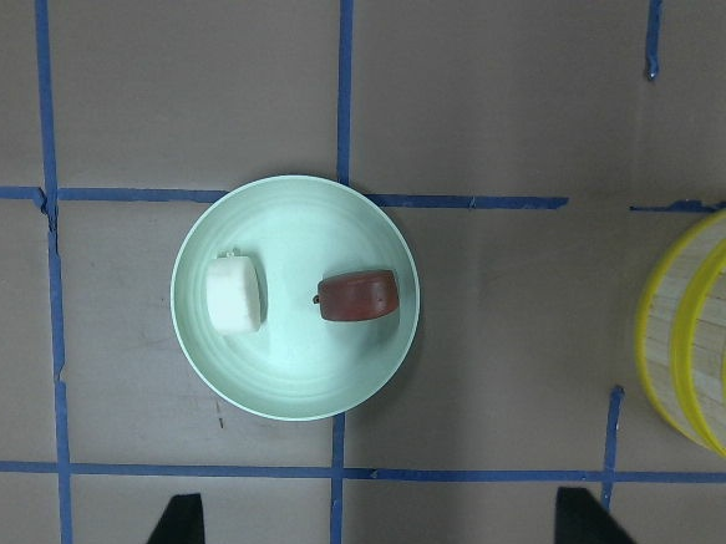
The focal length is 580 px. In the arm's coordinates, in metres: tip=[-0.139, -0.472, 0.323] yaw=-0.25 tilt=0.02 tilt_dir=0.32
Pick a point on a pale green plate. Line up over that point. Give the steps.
Pale green plate: at (306, 229)
Where the gripper would land: (342, 329)
Offset right in the picture ≈ -0.029 m
Offset up in the picture ≈ 0.084 m
Picture right, in the arm's axes = (cos(yaw), sin(yaw)) = (cos(-0.25), sin(-0.25)) = (0.969, -0.247)
Picture up, in the arm's axes = (-sin(yaw), cos(yaw)) = (0.247, 0.969)
Move = offset right × picture right + offset up × picture up = -0.029 × (0.969, -0.247) + 0.084 × (0.247, 0.969) = (-0.007, 0.089) m
Goal = tip + move = (-0.139, -0.472) + (-0.007, 0.089) = (-0.146, -0.383) m
Length of the move = √((-0.007)² + 0.089²) = 0.089 m
Lined up before the move (within 0.02 m)? 0.089 ≥ 0.02, so no
